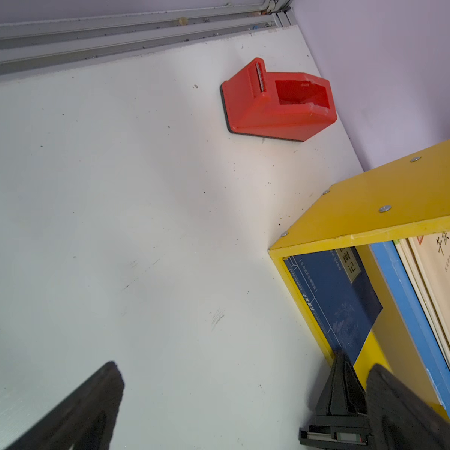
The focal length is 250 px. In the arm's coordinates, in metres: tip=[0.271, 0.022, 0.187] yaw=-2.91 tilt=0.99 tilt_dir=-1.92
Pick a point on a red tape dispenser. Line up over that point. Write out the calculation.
Red tape dispenser: at (281, 105)
Going straight down, the gripper lands at: (120, 341)
Error right in the image ~ 0.123 m
Error up in the image ~ 0.241 m
Image right, in the arm's axes = (cos(yaw), sin(yaw)) = (cos(-2.91), sin(-2.91)) = (-0.973, -0.230)
Image up, in the arm's axes = (-sin(yaw), cos(yaw)) = (0.230, -0.973)
Move = error right * image right + error up * image up = 0.123 * (-0.973, -0.230) + 0.241 * (0.230, -0.973) = (-0.064, -0.263) m
Goal = tip + move = (0.271, 0.022) + (-0.064, -0.263) = (0.207, -0.241) m
Length of the move = sqrt((-0.064)**2 + (-0.263)**2) = 0.271 m
Lined up before the move (within 0.02 m)? 0.271 >= 0.02, so no
